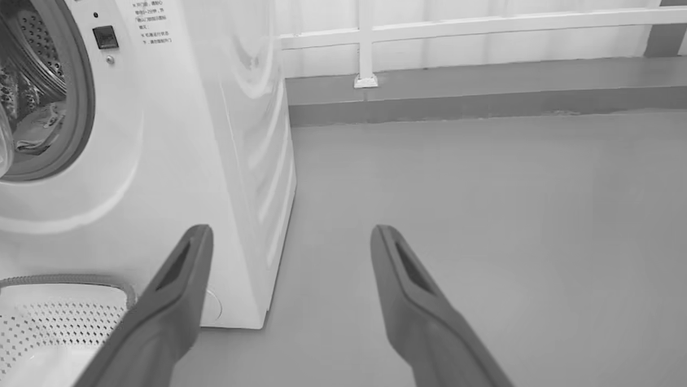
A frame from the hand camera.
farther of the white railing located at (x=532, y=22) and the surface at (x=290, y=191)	white railing located at (x=532, y=22)
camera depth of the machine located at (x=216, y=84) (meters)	0.403
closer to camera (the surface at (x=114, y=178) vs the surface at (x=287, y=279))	surface at (x=114, y=178)
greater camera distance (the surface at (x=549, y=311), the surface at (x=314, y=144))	surface at (x=314, y=144)
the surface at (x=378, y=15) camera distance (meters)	1.136
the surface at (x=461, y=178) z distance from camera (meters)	0.934
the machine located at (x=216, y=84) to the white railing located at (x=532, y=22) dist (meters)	1.024
